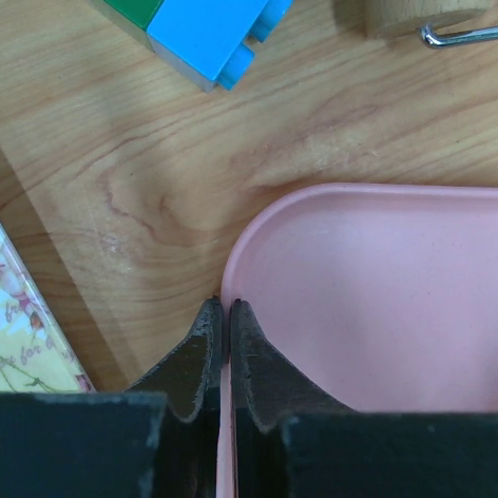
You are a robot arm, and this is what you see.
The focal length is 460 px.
Question: Is the robot hand farther left than the pink tray at (464, 300)?
(A) Yes
(B) No
Answer: A

Question: Hey, can you tell whether the gripper is left or right of the wooden roller at (402, 21) in this picture?
(A) left
(B) right
Answer: A

Question: The pink tray at (464, 300) doesn't move. Which direction in the frame, up or down, does the wooden roller at (402, 21) have to travel to reach it?
(A) up
(B) down
Answer: B

